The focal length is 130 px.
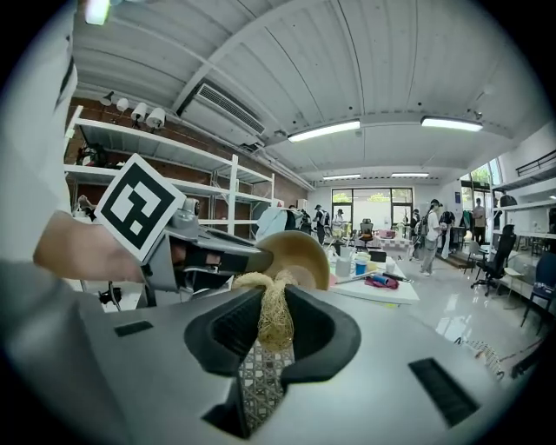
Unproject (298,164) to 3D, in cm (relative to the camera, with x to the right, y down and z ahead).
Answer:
(73.4, -182.5, 413.7)

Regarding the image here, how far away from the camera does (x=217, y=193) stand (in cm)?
184.6

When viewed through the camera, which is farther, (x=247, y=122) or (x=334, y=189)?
(x=334, y=189)

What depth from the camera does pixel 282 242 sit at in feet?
0.583

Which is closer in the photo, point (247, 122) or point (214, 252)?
point (214, 252)

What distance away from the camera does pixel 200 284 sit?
0.134 meters

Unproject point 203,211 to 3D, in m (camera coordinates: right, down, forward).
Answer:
(-1.240, -0.134, 2.067)

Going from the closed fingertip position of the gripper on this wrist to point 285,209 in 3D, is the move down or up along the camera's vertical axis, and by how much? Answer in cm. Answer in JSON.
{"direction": "up", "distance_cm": 13.6}

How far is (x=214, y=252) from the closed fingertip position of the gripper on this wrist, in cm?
6.1

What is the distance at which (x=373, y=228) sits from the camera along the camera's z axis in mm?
4297

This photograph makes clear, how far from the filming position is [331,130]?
1.759m

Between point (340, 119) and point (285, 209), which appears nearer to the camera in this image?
point (285, 209)

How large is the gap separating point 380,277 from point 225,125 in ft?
8.668

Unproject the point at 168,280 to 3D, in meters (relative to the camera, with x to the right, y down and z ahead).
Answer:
(-0.092, 0.052, 0.087)

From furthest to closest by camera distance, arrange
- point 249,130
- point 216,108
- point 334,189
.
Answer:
point 334,189
point 249,130
point 216,108

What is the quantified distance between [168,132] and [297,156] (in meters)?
3.170

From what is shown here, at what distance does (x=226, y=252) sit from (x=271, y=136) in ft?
10.381

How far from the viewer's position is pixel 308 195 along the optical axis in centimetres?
535.7

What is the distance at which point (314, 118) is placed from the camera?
1988 millimetres

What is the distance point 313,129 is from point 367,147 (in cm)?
181.0

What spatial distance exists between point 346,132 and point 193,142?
2918 millimetres

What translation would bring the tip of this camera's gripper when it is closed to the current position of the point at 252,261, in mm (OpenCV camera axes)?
(-21, -4, 41)

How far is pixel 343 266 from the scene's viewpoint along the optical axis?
0.649 meters

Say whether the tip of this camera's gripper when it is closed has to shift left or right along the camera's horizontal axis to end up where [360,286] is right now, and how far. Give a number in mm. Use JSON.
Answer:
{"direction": "right", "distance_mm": 413}

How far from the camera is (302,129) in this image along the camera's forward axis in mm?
2306

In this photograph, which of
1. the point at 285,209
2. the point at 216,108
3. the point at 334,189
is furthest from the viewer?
the point at 334,189

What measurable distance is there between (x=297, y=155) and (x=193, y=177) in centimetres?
278.6
